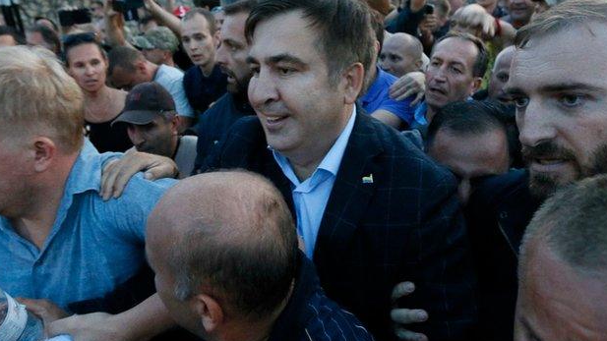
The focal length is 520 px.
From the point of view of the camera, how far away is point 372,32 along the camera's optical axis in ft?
7.26

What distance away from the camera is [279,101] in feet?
6.45

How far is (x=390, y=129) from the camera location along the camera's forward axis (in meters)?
2.06

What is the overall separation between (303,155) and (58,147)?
87cm

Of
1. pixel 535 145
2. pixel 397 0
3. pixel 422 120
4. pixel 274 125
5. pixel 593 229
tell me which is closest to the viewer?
pixel 593 229

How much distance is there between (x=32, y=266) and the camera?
5.79ft

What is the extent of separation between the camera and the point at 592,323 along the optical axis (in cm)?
86

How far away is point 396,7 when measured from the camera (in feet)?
32.8

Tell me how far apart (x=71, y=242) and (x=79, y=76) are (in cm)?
309

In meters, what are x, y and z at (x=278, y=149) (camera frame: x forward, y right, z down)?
(1.97, -0.09, -0.08)

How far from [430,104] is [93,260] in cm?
271

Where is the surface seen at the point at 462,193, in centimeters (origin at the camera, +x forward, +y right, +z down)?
(228, 70, 10)

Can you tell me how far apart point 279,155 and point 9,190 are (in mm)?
975

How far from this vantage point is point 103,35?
924cm

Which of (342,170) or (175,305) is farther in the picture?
(342,170)

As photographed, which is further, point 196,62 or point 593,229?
point 196,62

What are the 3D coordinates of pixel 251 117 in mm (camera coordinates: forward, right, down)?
(2354, -236, -238)

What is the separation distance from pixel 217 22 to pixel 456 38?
117 inches

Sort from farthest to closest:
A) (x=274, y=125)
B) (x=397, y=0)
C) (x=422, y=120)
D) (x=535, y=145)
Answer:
(x=397, y=0), (x=422, y=120), (x=274, y=125), (x=535, y=145)

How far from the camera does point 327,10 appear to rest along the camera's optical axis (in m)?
2.00

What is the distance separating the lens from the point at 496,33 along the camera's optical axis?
18.2ft

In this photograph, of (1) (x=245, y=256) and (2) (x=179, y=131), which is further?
(2) (x=179, y=131)

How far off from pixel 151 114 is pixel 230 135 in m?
1.39
